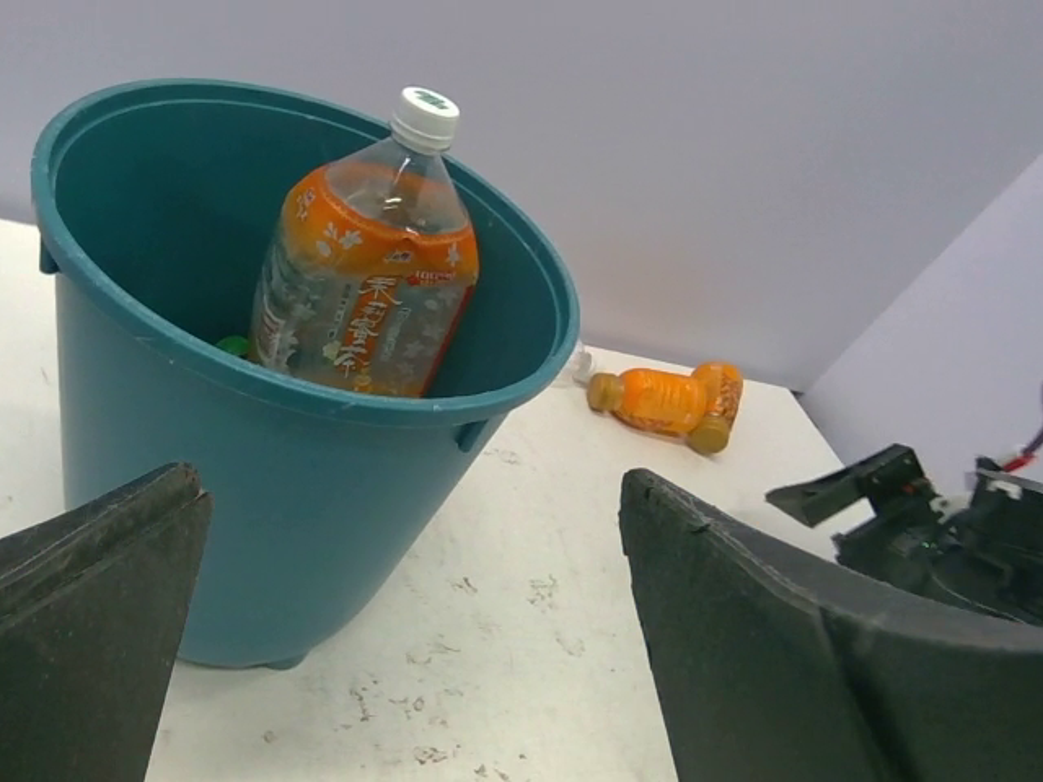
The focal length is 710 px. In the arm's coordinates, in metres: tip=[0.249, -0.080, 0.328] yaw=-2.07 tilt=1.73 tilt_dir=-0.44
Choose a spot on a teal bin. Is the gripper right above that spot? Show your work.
Teal bin: at (170, 158)
Spot straight below the gripper: below the image
Offset right in the image ~ -0.112 m
Offset up in the image ~ 0.259 m
Image right, in the arm's axes = (cos(yaw), sin(yaw)) = (cos(-2.07), sin(-2.07)) = (-0.479, -0.878)
Image up, in the arm's axes = (-sin(yaw), cos(yaw)) = (0.878, -0.479)
Move = offset right * image right + offset up * image up = -0.112 * (-0.479, -0.878) + 0.259 * (0.878, -0.479) = (0.281, -0.026) m
New position = tip + move = (0.249, -0.080) + (0.281, -0.026) = (0.530, -0.106) m
Distance to move = sqrt(0.281**2 + (-0.026)**2) = 0.282 m
Lined up (within 0.02 m)? 0.282 >= 0.02, so no
